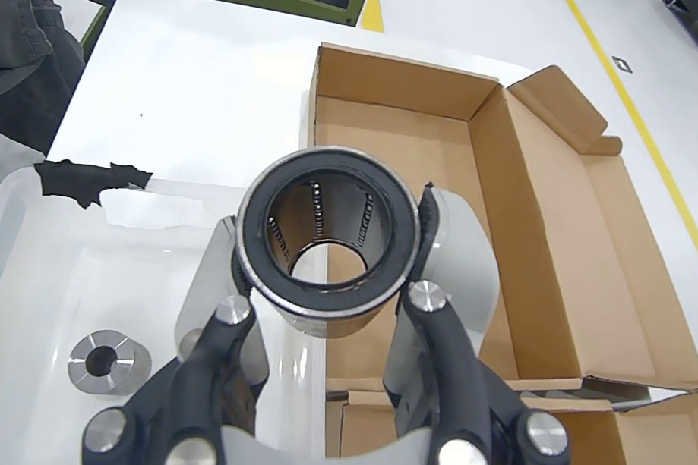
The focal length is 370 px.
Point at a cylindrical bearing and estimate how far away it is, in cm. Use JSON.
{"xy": [107, 361], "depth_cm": 23.1}
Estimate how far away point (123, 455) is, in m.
0.065
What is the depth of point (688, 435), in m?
0.337
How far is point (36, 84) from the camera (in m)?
0.493
